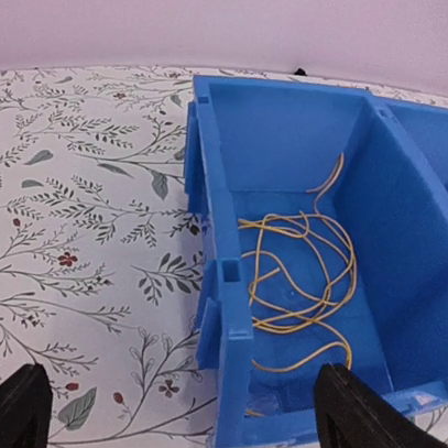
Given the gripper's current pointing direction, how far ahead of the fingertips is the blue plastic three-compartment bin at column 433, row 197 (inches)? Reply in plain English.

Close to 4.5 in.

The blue plastic three-compartment bin at column 433, row 197 on the left side of the tool? (Y/N)

N

